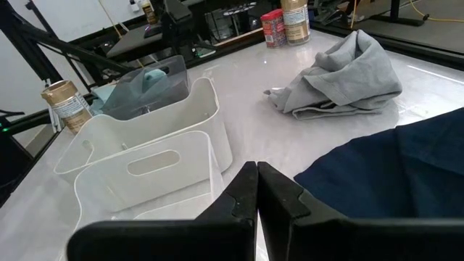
Query: Distance from the jaw tips to the light grey cloth at (349, 85) along the approach axis? A rough figure will do.
Result: 8 inches
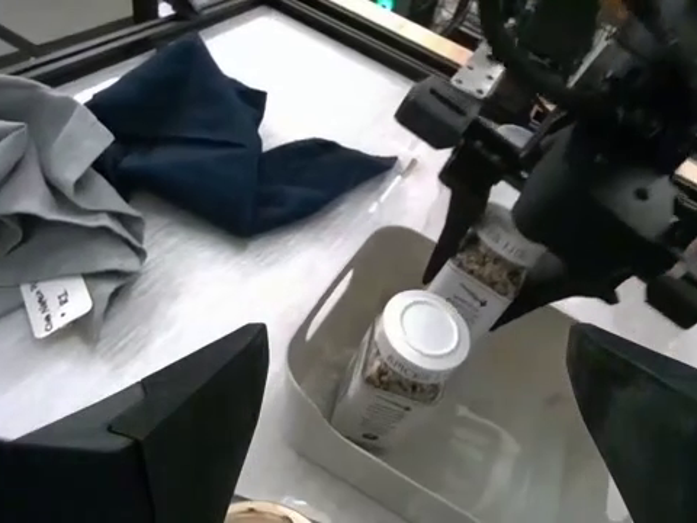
Query: Distance from the jaw tips to the grey cloth at (22, 218) along the approach axis? A rough figure will do.
Result: 7 inches
